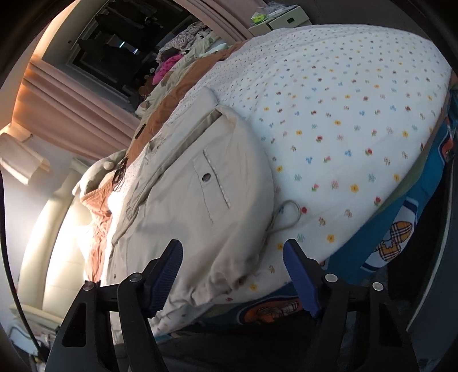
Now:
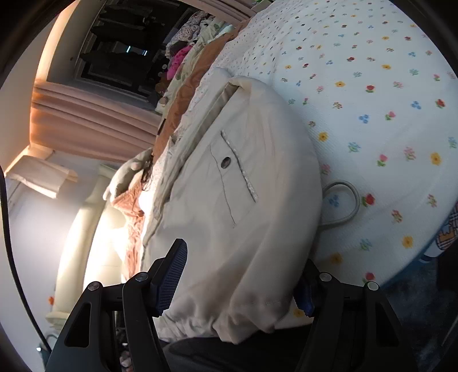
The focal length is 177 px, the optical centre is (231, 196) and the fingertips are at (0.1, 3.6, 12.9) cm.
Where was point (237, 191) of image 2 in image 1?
[216, 200]
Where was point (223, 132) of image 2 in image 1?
[205, 151]
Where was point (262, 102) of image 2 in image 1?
[243, 138]
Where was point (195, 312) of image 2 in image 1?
[177, 287]
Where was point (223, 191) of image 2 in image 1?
[203, 198]
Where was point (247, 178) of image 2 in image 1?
[223, 191]
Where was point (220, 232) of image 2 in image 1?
[199, 228]
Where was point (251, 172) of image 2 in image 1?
[227, 187]
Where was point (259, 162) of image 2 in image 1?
[235, 181]
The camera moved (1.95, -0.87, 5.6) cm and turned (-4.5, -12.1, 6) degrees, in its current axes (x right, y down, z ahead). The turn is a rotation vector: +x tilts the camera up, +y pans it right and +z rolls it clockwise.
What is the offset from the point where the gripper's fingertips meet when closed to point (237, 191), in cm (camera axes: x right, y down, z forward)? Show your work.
Same point in image 1: (216, 200)
Lens distortion: small
Corrected for the turn = (216, 200) rotated by (4.5, 12.1, -6) degrees = (253, 186)
Shift in x = 253 - 237 = 16 px
Pixels from centre = 253 - 231 = 22 px
Depth = (focal length * move right - pixels from centre * move ahead) / shift = (177 * 1.95 - 22 * 5.6) / 16 = (345.15 - 123.2) / 16 = 221.95 / 16 = 13.9 cm
Right of the camera = (x - centre x) * depth / focal length = (237 - 231) * 13.9 / 177 = 0.5 cm
Down from the camera = (y - centre y) * depth / focal length = (191 - 196) * 13.9 / 177 = -0.4 cm
From the fingertips = (right, down, depth) - fingertips = (0.5, -0.4, 13.9) - (0.1, 3.6, 12.9) = (0.4, -4.0, 1.0) cm
Between the fingers? no
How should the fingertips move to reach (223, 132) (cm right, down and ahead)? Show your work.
Same point in image 1: (205, 151)
Lens distortion: small
Corrected for the turn = (205, 151) rotated by (4.5, 12.1, -6) degrees = (237, 138)
Shift in x = 237 - 223 = 14 px
Pixels from centre = 237 - 231 = 6 px
Depth = (focal length * move right - pixels from centre * move ahead) / shift = (177 * 1.95 - 6 * 5.6) / 14 = (345.15 - 33.6) / 14 = 311.55 / 14 = 22.3 cm
Right of the camera ~ -1.1 cm
Down from the camera ~ -8.6 cm
From the fingertips = (right, down, depth) - fingertips = (-1.1, -8.6, 22.3) - (0.1, 3.6, 12.9) = (-1.2, -12.2, 9.4) cm
Between the fingers? no
